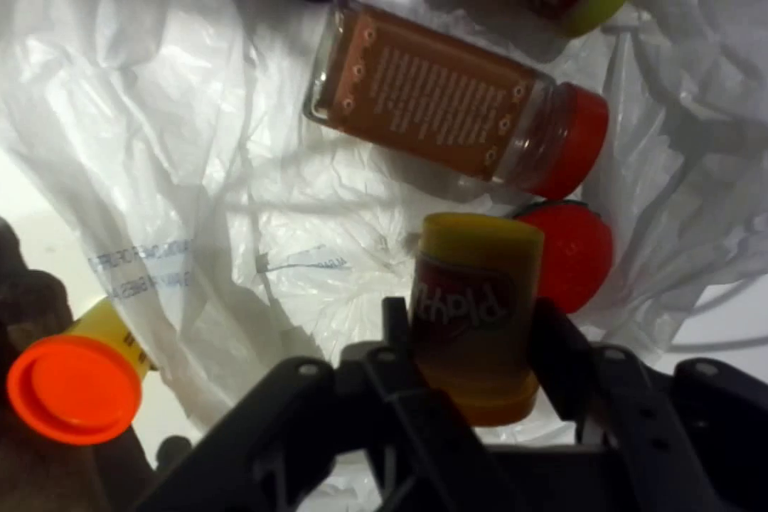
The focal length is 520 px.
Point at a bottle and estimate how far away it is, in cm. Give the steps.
Pixel: (415, 91)
Edge pixels: (316, 55), (598, 154)
Apparent size = √((598 − 316)² + (154 − 55)²) = 299 px
Real size ≈ 11.0 cm
Distance from the camera = focal length × real size / apparent size = 520 × 11.0 / 299 = 19.1 cm
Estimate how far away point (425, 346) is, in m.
0.156
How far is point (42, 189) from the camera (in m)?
0.190
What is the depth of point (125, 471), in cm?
29.6
